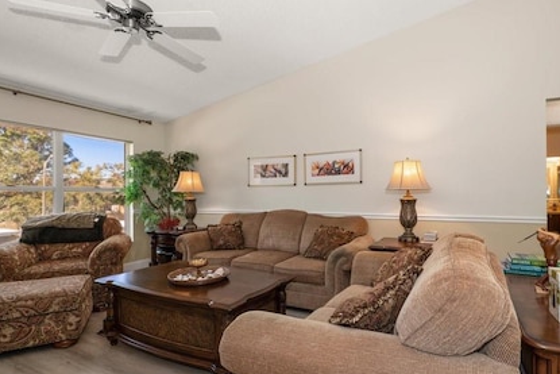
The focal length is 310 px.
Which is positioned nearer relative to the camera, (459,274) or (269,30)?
(459,274)

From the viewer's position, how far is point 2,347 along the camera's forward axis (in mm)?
2437

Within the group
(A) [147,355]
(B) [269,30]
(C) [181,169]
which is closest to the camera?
(A) [147,355]

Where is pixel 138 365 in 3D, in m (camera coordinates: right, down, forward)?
(-0.93, 1.22, 2.26)

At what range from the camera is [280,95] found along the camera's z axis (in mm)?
4091

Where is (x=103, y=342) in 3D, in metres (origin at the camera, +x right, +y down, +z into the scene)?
(-1.34, 1.22, 2.62)

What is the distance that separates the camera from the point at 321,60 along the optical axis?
375 cm

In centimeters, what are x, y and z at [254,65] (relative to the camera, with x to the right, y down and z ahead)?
(-25, -143, 371)

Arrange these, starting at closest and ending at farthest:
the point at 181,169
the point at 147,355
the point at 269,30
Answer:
the point at 147,355 → the point at 269,30 → the point at 181,169

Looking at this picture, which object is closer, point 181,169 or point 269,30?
point 269,30

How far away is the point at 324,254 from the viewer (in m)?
3.10

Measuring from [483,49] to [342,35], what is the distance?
4.68ft

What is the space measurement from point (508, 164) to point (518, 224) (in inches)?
23.3

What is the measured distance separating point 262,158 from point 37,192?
2.68 metres

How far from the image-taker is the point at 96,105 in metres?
4.45

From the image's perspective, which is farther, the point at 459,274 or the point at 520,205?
the point at 520,205

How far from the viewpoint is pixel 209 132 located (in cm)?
474

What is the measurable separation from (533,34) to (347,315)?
3152mm

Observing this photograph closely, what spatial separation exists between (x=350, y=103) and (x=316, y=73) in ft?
1.99

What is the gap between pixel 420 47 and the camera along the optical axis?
3120mm

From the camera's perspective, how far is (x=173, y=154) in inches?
195

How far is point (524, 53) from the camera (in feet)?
8.59

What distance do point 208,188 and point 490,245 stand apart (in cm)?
372
